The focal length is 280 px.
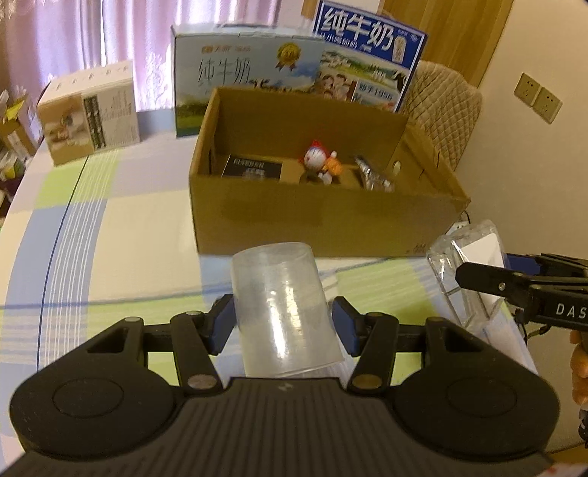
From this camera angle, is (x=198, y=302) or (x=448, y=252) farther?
(x=198, y=302)

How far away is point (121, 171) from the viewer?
397 mm

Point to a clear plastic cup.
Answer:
(284, 307)

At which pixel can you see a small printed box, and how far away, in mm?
[89,114], 343 mm

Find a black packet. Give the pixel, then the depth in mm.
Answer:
(253,169), 385 mm

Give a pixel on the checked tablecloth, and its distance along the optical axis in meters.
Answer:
(104,220), 0.334 meters

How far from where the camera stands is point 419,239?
14.27 inches

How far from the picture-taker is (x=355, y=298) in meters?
0.345

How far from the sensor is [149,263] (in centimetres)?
31.4

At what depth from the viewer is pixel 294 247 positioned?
0.493ft

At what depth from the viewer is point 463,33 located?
1.803 ft

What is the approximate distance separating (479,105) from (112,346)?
1.086m

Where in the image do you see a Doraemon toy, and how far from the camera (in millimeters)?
(321, 163), 450 millimeters

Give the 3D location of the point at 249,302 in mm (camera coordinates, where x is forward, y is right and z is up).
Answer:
(139, -22, -33)

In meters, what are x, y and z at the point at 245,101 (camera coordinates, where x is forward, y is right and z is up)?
(0.386, -0.073, 0.208)

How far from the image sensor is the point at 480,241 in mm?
184

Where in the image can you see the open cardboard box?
(312, 224)

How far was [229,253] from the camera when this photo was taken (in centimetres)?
33.9

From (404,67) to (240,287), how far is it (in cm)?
56.2

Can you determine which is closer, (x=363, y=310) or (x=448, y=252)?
(x=448, y=252)

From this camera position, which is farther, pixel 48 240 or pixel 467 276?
pixel 48 240

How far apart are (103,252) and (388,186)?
1.347 ft

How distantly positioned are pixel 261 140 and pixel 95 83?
0.315 metres
